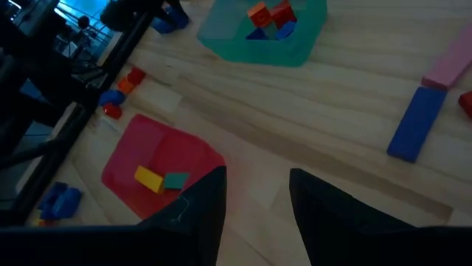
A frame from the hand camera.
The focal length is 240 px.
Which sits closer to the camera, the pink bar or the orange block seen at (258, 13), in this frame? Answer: The pink bar
